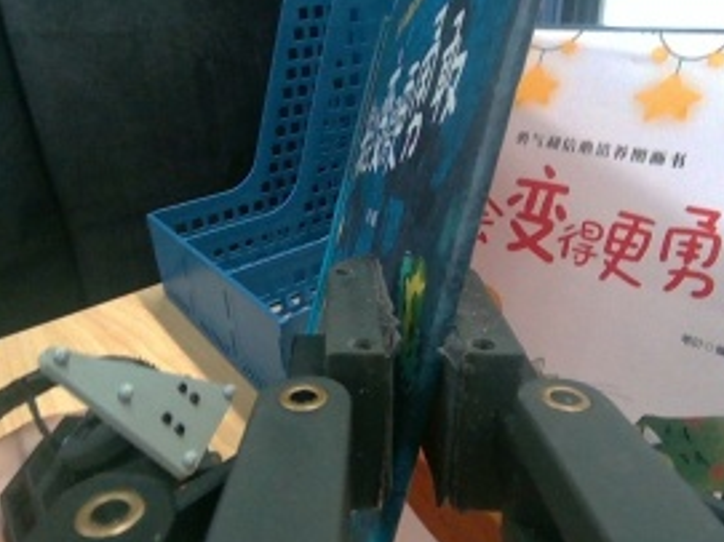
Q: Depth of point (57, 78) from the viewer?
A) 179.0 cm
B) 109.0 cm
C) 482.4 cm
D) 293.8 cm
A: B
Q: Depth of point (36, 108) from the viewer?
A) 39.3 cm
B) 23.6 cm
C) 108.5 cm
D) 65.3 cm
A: C
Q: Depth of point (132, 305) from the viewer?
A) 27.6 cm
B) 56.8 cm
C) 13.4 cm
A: B
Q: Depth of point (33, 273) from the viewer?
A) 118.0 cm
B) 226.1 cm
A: A
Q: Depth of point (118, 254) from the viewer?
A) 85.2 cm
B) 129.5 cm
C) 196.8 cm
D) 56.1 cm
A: B
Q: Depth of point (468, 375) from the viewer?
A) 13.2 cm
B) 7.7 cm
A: B
